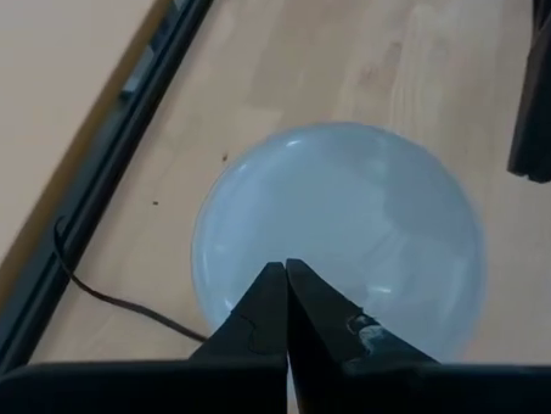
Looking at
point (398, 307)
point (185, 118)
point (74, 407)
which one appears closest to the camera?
point (74, 407)

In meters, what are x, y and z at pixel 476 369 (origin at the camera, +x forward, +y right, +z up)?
(0.037, 0.018, -0.015)

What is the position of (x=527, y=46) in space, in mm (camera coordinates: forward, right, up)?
(371, 227, 145)

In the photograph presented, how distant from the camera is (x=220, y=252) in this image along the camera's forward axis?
0.146 meters

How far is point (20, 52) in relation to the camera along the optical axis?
465 millimetres

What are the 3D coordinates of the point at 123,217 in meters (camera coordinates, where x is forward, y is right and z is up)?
(0.352, -0.140, -0.009)

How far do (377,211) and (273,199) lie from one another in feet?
0.127

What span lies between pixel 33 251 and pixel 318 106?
295 millimetres

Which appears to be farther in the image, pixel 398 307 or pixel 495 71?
pixel 495 71

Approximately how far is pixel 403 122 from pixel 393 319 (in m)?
0.256

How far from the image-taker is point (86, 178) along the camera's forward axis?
0.362 m

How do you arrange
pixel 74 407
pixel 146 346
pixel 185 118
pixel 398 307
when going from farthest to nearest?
pixel 185 118 → pixel 146 346 → pixel 398 307 → pixel 74 407

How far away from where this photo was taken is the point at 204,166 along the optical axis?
1.195 feet

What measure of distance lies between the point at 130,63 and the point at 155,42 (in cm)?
3.7

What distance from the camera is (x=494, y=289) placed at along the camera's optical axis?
28.7 centimetres

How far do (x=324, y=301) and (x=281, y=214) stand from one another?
7.0 cm

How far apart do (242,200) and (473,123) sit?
0.274 metres

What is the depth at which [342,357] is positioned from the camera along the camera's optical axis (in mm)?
62

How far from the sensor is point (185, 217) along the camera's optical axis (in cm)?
34.4

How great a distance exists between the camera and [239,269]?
14.3 cm

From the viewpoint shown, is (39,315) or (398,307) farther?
(39,315)

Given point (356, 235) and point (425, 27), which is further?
point (425, 27)

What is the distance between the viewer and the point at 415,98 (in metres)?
0.365
